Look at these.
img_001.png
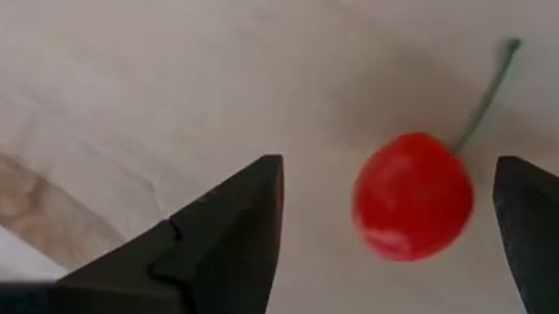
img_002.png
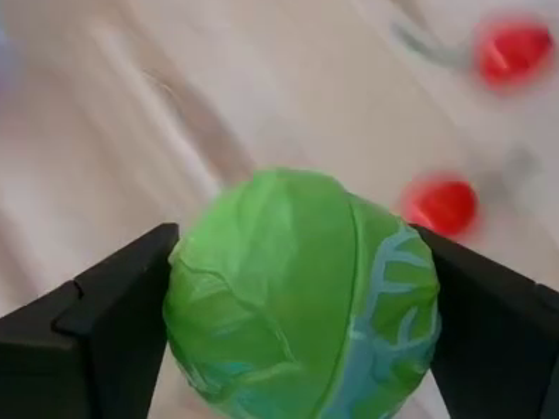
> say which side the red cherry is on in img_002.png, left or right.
right
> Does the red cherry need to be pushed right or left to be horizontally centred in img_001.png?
left
